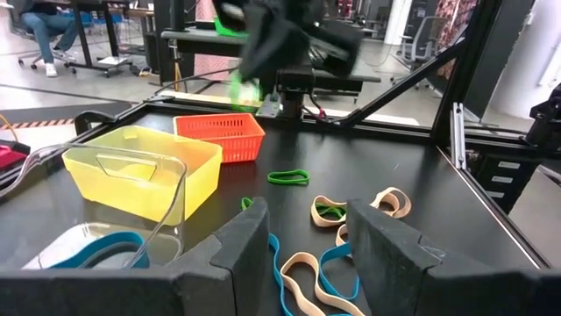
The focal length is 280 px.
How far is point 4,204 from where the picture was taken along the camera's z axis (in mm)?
379

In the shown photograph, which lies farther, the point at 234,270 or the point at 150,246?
the point at 150,246

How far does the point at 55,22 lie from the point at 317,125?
4.431 meters

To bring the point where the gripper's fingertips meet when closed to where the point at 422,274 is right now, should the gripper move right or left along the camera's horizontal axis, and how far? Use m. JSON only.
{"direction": "right", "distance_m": 0.018}

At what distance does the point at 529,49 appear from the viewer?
10.336ft

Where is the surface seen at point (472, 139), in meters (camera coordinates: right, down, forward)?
(0.456, -0.052, 0.676)

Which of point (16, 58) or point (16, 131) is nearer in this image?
point (16, 131)

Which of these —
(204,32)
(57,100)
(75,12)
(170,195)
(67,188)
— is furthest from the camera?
(75,12)

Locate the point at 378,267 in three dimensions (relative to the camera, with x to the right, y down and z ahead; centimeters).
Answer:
(2.6, 2.9, 7.6)

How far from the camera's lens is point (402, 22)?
4.701m

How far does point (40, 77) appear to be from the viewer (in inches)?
140.29

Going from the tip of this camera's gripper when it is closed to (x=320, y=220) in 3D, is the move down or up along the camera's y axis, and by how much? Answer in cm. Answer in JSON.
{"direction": "down", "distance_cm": 6.1}

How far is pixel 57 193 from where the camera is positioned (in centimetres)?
40.4

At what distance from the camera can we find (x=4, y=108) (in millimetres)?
2658

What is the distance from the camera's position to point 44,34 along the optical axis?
3.515m

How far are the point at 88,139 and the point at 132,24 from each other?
5272mm

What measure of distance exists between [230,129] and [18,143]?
153.7 centimetres

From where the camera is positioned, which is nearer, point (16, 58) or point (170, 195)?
point (170, 195)

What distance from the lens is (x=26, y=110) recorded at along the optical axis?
2681 mm

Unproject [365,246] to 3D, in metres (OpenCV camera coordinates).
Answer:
(0.025, 0.025, 0.084)

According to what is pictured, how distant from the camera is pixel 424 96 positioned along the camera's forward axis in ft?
14.242

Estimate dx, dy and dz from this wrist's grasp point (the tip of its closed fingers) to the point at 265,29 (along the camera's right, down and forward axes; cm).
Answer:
(-2.8, -15.4, 18.1)

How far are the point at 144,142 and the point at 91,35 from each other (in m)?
4.906

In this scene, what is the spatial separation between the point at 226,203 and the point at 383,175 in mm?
288

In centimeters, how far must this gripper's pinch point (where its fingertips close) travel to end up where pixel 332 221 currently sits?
28.1

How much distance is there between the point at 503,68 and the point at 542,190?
174.8 centimetres

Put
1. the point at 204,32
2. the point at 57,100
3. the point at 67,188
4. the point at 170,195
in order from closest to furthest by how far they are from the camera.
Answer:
the point at 170,195 < the point at 67,188 < the point at 204,32 < the point at 57,100
